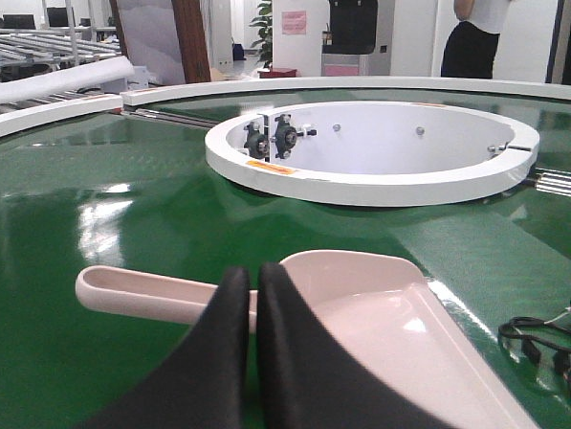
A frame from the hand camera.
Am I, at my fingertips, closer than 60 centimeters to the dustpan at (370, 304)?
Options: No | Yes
Yes
